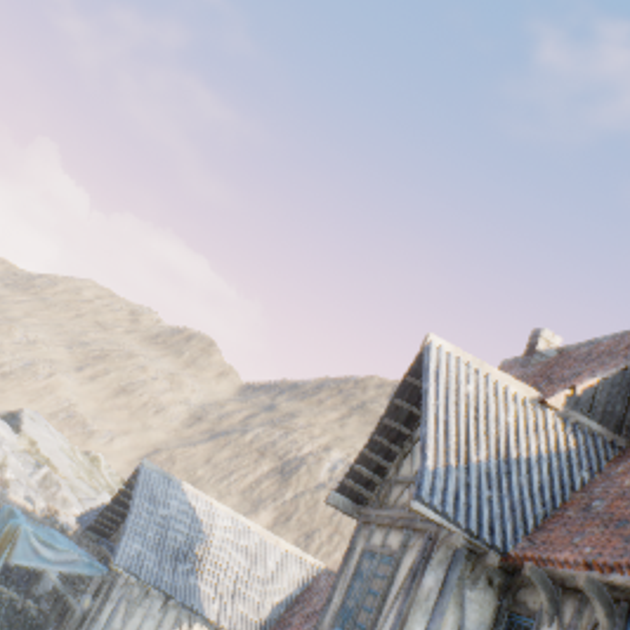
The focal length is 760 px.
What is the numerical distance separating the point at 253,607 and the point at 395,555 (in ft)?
50.5

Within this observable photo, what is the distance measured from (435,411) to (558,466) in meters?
2.20

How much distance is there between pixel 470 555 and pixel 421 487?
1201 millimetres

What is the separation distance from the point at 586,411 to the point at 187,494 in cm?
1622

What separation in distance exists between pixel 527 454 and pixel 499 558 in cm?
235

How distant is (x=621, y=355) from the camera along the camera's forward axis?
49.7 ft

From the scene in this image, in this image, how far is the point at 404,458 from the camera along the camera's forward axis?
46.5 ft

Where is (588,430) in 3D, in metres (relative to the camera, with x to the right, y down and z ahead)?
(4.64, 1.83, 14.09)

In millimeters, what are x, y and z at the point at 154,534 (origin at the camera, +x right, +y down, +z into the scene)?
(-5232, 6693, 25056)

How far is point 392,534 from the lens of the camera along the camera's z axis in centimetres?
1288

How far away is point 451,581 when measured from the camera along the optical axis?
1097cm

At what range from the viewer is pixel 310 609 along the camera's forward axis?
86.4 ft

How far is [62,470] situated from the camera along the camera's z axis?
4661 cm

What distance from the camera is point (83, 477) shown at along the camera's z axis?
4767 centimetres

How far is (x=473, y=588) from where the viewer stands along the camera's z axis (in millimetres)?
11054

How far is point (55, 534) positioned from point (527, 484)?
1805 centimetres

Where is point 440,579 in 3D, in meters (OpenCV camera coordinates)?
(1.58, 3.38, 11.01)

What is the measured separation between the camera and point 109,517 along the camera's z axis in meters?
27.5
